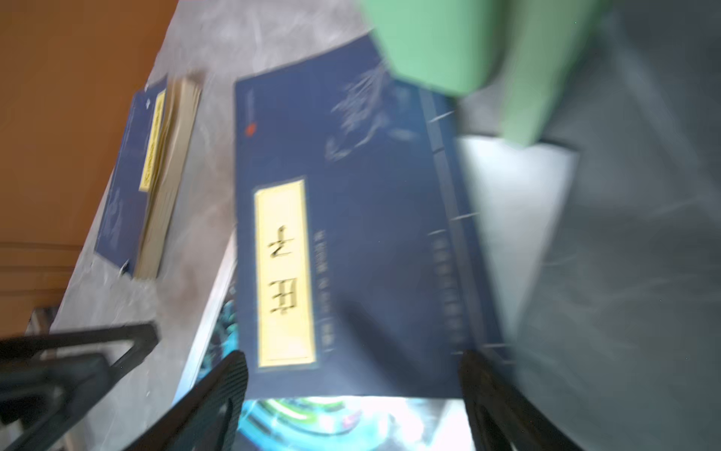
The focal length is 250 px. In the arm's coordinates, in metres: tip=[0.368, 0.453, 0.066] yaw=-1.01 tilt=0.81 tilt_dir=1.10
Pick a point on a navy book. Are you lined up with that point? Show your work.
Navy book: at (364, 306)
Where the gripper would land, going straight down: (376, 345)
Error right in the picture: about -0.006 m
Error up in the picture: about 0.017 m
Picture right, in the arm's axes = (cos(yaw), sin(yaw)) = (cos(-1.01), sin(-1.01)) = (0.532, -0.847)
Picture up, in the arm's axes = (-sin(yaw), cos(yaw)) = (0.847, 0.532)
Move = error right * picture right + error up * picture up = -0.006 * (0.532, -0.847) + 0.017 * (0.847, 0.532) = (0.011, 0.014) m
Goal = tip + move = (0.368, 0.453) + (0.011, 0.014) = (0.379, 0.467) m
Distance to move = sqrt(0.011^2 + 0.014^2) = 0.018 m
Lined up (within 0.02 m)? 0.018 < 0.02, so yes
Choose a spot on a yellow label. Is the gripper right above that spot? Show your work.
Yellow label: at (286, 332)
Where the gripper would land, going straight down: (376, 345)
Error right in the picture: about -0.048 m
Error up in the picture: about 0.003 m
Picture right, in the arm's axes = (cos(yaw), sin(yaw)) = (cos(-1.01), sin(-1.01)) = (0.532, -0.847)
Picture up, in the arm's axes = (-sin(yaw), cos(yaw)) = (0.847, 0.532)
Move = error right * picture right + error up * picture up = -0.048 * (0.532, -0.847) + 0.003 * (0.847, 0.532) = (-0.023, 0.042) m
Goal = tip + move = (0.368, 0.453) + (-0.023, 0.042) = (0.345, 0.495) m
Distance to move = sqrt((-0.023)^2 + 0.042^2) = 0.048 m
Lined up (within 0.02 m)? 0.048 >= 0.02, so no
